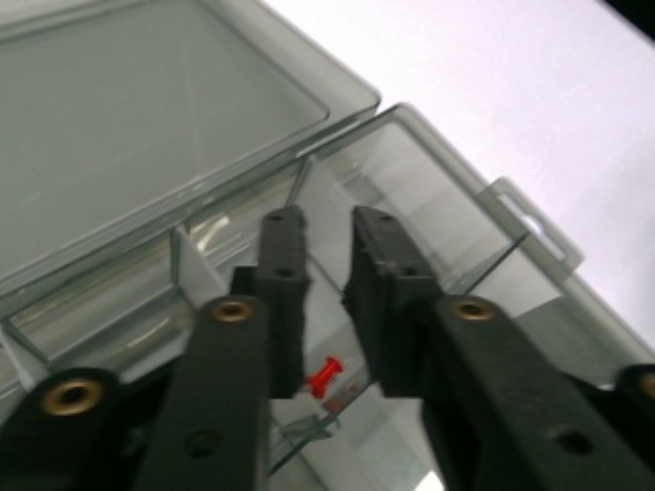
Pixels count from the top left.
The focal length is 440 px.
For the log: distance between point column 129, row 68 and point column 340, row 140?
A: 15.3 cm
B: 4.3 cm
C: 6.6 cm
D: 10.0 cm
D: 10.0 cm
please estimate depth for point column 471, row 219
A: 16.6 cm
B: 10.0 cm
A: 16.6 cm
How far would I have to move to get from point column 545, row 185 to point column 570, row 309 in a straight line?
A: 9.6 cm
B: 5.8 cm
A: 9.6 cm
